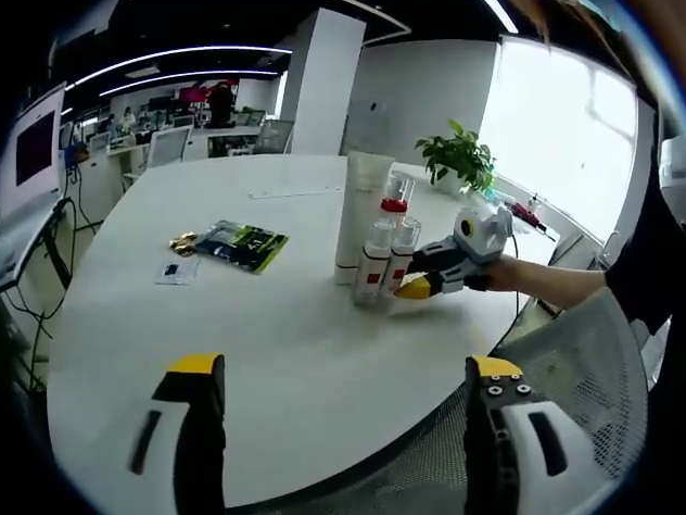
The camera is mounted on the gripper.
Along the camera's viewing axis, the round white tabletop at (268, 323) is 25.4 cm out.
Relative to the camera, pixel (322, 143) sits at a depth of 281.1 cm.
The distance of the green-and-black flat packet at (243, 247) from the potted plant at (458, 160) is about 93.7 cm.
Looking at the tall white tube at (361, 212) and pixel (472, 167), the camera sits closer to the tall white tube at (361, 212).
The real-world distance between the small card at (174, 274) and the round white tabletop at (268, 323) is approximately 17.8 cm.
The green-and-black flat packet at (243, 247) appears at a camera distance of 36.1 cm.
Seen from the camera, of pixel (183, 373) and the small card at (174, 274) the further one is the small card at (174, 274).
Checking pixel (368, 185) against the potted plant at (458, 160), the farther from the camera turns out to be the potted plant at (458, 160).
